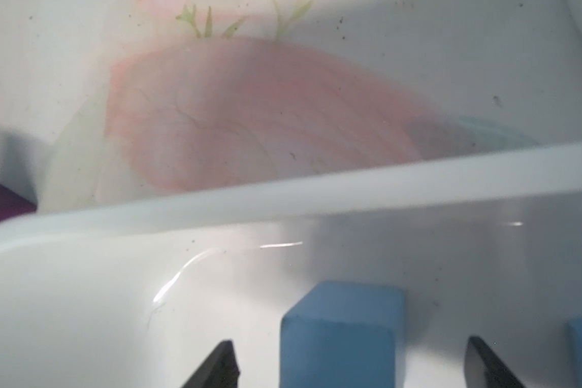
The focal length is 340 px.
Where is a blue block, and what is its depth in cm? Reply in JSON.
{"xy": [340, 364], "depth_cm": 8.3}
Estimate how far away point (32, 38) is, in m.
0.16
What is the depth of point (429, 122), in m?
0.11
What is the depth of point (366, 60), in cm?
11.8
